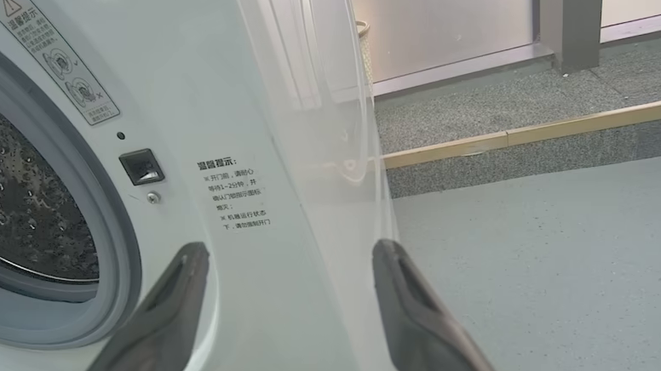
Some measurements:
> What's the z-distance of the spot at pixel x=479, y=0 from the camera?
about 1145mm
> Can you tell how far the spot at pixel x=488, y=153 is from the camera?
about 948mm
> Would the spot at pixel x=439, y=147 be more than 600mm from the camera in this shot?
yes
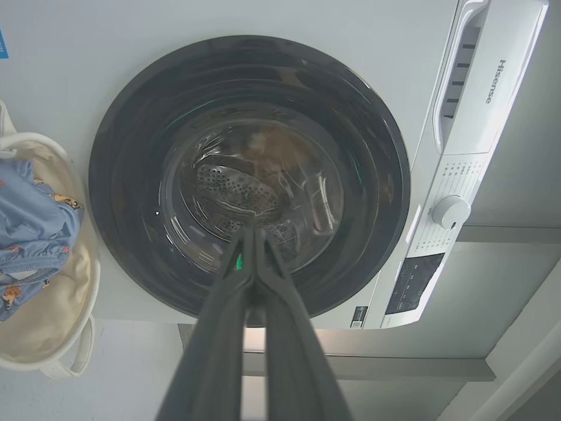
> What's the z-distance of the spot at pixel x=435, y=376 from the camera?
about 1706mm
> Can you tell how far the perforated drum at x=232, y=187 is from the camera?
about 515mm
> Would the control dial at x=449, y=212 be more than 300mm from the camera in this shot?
yes
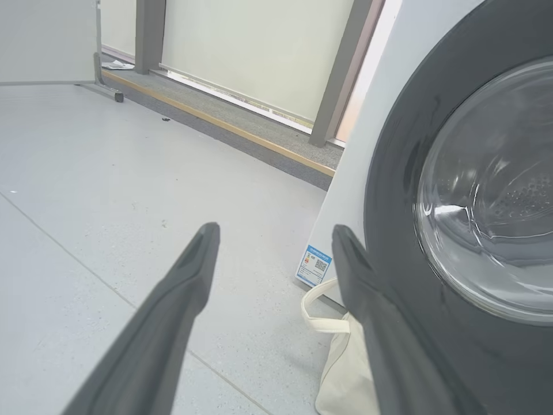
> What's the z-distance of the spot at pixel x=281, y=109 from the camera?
about 1713mm
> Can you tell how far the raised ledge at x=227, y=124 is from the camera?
about 1560mm
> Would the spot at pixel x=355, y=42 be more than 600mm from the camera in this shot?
yes
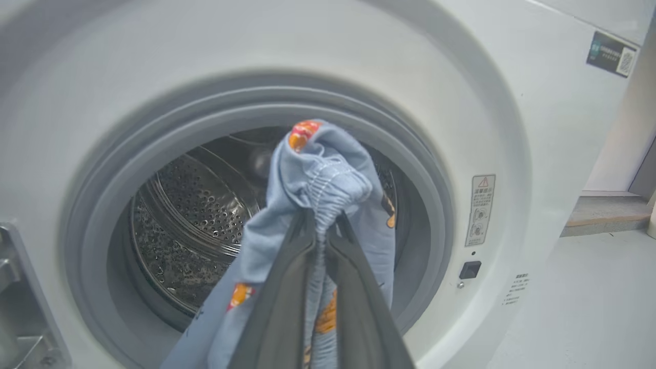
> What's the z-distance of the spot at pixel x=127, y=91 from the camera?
about 145mm
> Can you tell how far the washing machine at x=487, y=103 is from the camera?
about 204mm
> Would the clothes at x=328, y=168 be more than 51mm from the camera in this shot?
yes
